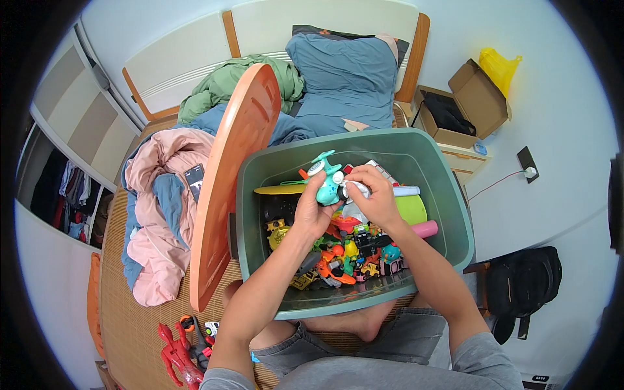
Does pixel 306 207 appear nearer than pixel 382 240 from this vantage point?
Yes

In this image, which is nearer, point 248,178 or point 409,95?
point 248,178

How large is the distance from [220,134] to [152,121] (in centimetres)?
133.5

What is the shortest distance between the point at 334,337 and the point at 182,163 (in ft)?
2.51

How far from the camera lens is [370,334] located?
1.583ft

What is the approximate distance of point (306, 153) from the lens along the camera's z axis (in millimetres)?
549

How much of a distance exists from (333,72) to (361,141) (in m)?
0.33

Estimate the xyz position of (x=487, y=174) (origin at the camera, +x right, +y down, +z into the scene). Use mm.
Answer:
(810, -139, 709)

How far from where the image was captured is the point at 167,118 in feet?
2.99

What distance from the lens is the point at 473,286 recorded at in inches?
29.83

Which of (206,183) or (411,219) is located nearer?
(206,183)

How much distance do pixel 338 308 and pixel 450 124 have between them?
0.81 metres

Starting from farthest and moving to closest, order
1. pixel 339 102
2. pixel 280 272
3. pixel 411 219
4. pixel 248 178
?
pixel 339 102 → pixel 411 219 → pixel 248 178 → pixel 280 272

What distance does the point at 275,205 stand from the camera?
47.8 cm

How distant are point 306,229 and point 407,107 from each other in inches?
31.65

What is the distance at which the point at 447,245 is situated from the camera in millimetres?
428

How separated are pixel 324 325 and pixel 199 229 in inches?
17.74

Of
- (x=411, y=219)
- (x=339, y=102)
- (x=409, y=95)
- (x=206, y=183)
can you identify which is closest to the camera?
(x=206, y=183)

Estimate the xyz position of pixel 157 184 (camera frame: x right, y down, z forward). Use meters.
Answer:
(-0.528, -0.062, 0.493)

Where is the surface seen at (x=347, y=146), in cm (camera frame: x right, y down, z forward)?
(7.8, -16.2, 55.7)

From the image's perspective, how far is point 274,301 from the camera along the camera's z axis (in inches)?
12.21

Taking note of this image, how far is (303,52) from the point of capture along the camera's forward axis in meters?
0.59

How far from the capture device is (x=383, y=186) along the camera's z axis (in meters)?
0.33
